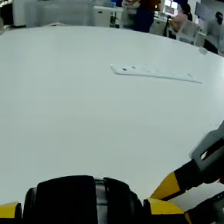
Prompt: Kindly provide the distance between the surface at [100, 12] and the white table located at [52, 105]. In meters, please.
Response: 3.030 meters

Prompt: Kindly provide the distance between the surface at [134, 78] and the black tape measure located at [82, 214]. In meters, please.
Response: 0.344 meters

Prompt: Kindly provide the distance between the surface at [223, 126] and the surface at [107, 22]. In meters, please.
Response: 3.198 meters

Prompt: Kindly provide the distance between the surface at [150, 1] and the surface at [18, 73]. In meters, please.
Response: 2.780 meters

Prompt: How far back from the lens is the white table located at [52, 105]? In meters, please.
Response: 0.258 meters

Prompt: Depth of the black tape measure located at [82, 214] from the viewer? In meters, please.
Response: 0.068 meters

